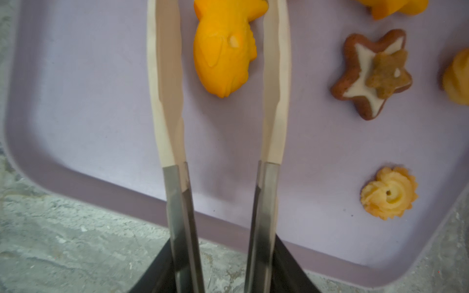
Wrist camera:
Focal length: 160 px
Query: Would you say the brown star cookie at 367,55 is left or right of the gripper?
Result: Right.
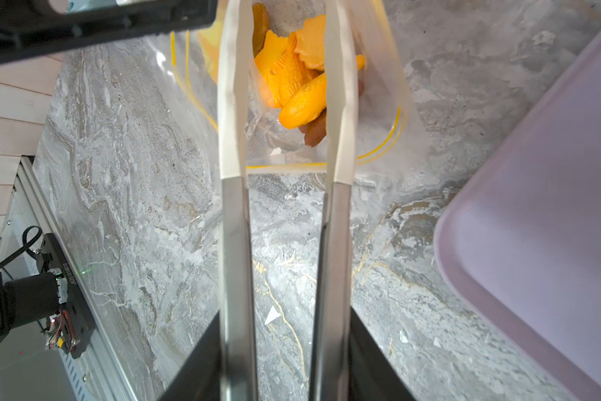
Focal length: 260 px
Query: Would you say the lilac tray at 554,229 is left or right of the gripper?
Result: Right.
